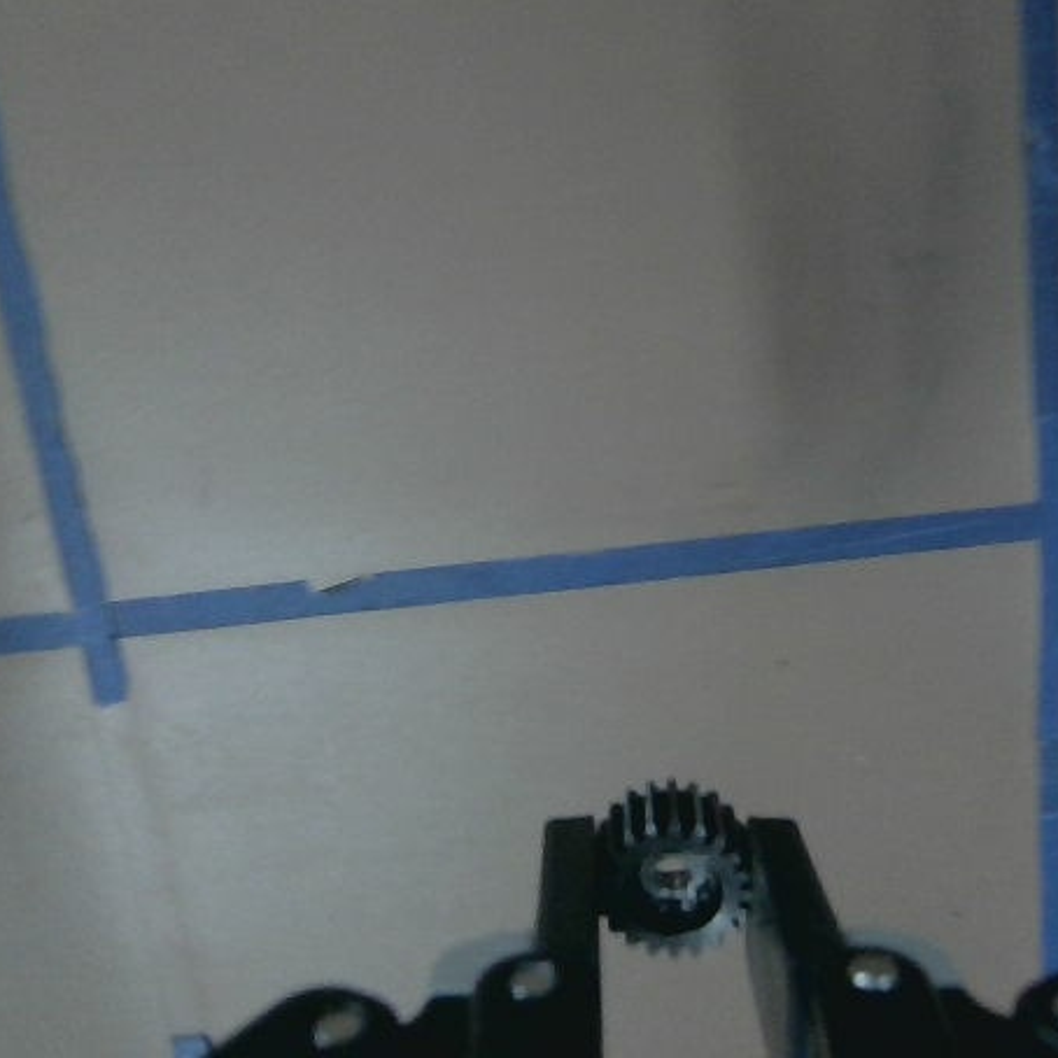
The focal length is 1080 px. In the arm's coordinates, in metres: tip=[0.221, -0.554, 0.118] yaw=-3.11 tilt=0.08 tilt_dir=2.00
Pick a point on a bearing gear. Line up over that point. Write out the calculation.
Bearing gear: pixel (674, 877)
Going straight down, the gripper lands at: (621, 633)
Error right in the image ≈ -0.001 m
Error up in the image ≈ 0.011 m (as if seen from straight overhead; perspective puts the point's pixel below the landing spot)
Image right, in the arm's axes = (cos(yaw), sin(yaw)) = (cos(-3.11), sin(-3.11)) = (-1.000, -0.032)
Image up, in the arm's axes = (-sin(yaw), cos(yaw)) = (0.032, -1.000)
Move = error right × image right + error up × image up = -0.001 × (-1.000, -0.032) + 0.011 × (0.032, -1.000) = (0.001, -0.011) m
Goal = tip + move = (0.221, -0.554) + (0.001, -0.011) = (0.222, -0.565) m
Length of the move = √(0.001² + (-0.011)²) = 0.011 m
Lined up to begin with (within 0.02 m)? 0.011 < 0.02, so yes
